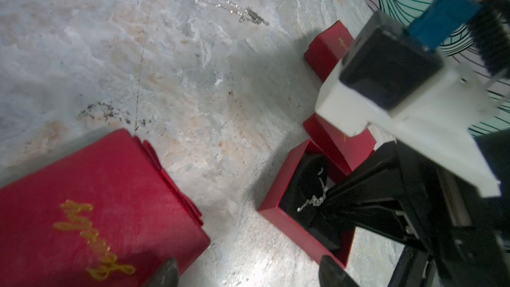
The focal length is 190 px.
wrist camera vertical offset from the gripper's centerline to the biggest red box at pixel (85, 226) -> Up by 19 mm
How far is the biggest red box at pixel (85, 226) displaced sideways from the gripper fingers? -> Left by 79 mm
